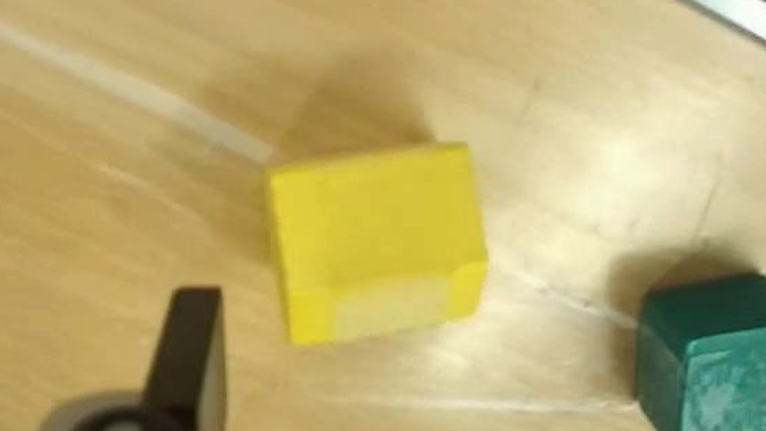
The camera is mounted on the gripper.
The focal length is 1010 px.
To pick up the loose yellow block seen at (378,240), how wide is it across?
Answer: 41mm
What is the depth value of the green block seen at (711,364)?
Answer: 233mm
